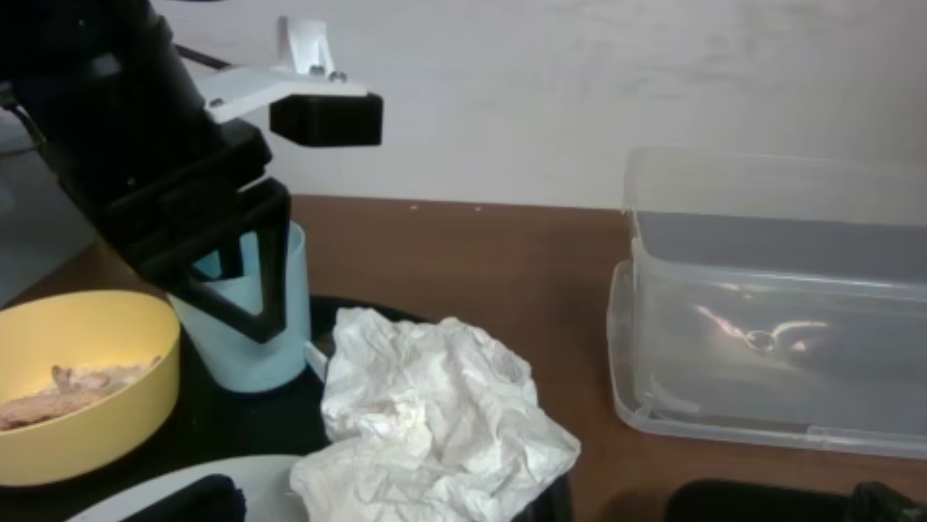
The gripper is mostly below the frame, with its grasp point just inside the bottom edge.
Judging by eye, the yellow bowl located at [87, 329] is thirty-six centimetres from the camera.
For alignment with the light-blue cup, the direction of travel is left.
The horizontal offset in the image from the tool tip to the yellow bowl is twenty-seven centimetres left.
